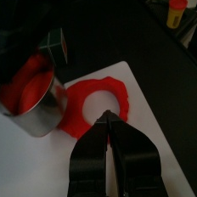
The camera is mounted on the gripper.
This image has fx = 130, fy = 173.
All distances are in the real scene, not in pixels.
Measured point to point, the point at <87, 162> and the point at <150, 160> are 3.4 cm apart.
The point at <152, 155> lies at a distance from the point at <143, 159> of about 0.5 cm.
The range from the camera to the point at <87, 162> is 7.2 cm.
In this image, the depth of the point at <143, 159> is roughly 7.1 cm.
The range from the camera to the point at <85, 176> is 7.0 cm.
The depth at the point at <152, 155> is 7.1 cm.
